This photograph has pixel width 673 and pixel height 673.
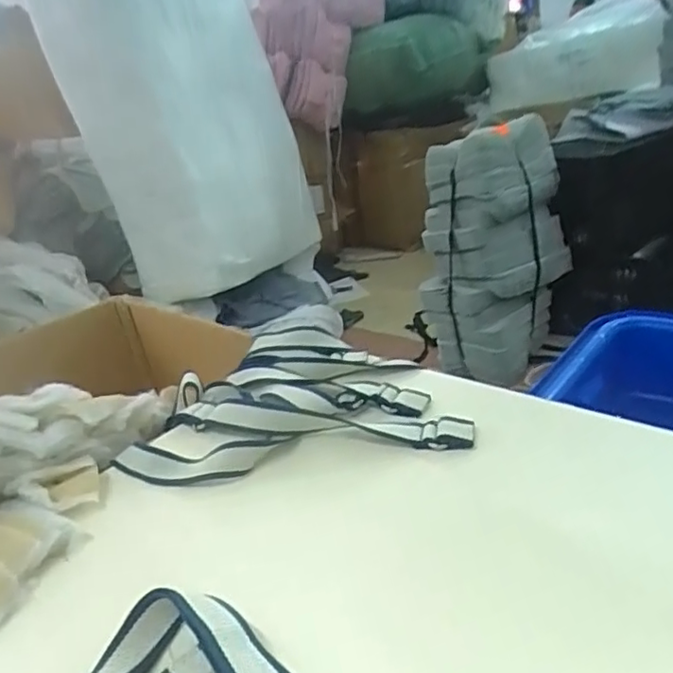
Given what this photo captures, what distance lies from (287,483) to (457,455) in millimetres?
154

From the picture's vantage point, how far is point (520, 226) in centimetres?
189.2

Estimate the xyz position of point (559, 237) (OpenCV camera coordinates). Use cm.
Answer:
(76.5, -34.0, 213.2)

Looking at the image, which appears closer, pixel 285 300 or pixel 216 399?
pixel 216 399

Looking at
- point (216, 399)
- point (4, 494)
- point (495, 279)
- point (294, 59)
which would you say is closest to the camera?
point (4, 494)

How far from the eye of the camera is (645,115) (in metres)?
2.025

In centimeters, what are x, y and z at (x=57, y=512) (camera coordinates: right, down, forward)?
(-24.0, 15.2, 53.3)

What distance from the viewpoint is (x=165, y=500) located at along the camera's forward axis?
56.7 centimetres

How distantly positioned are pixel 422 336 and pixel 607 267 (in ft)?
2.491

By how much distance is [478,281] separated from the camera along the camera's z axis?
6.654 ft

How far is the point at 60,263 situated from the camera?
207.9 centimetres

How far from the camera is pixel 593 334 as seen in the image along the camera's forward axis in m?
0.989

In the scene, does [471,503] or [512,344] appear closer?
[471,503]

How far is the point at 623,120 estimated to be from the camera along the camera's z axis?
2029 millimetres

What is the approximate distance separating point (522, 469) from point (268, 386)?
0.280m

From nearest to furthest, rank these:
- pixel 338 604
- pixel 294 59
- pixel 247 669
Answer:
pixel 247 669, pixel 338 604, pixel 294 59

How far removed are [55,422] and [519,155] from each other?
1657mm

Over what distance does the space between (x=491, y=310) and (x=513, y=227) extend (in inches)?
11.36

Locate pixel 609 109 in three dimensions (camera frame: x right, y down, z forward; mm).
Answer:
(933, -778, 2122)

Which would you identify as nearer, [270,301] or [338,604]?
[338,604]

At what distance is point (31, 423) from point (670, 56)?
2.502 metres

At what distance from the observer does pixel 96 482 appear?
0.579 meters

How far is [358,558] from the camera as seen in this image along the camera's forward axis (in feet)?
1.703
